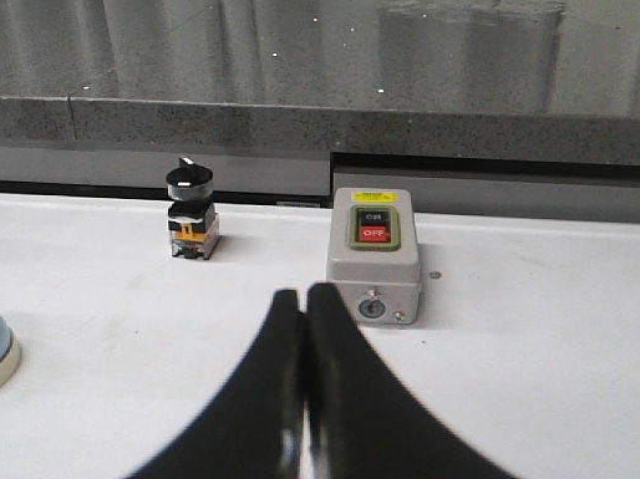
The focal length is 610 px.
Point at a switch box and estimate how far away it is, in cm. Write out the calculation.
Location: (374, 255)
Endpoints: (329, 255), (417, 257)
Apparent span = √((417 − 329)² + (257 − 255)²) = 88 px
Actual span ≈ 5.5 cm
Distance from the camera = focal length × actual span ÷ apparent span = 610 × 5.5 ÷ 88 = 38.1 cm
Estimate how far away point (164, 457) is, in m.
0.064
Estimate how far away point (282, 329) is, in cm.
9.4
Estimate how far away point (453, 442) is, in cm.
6.6
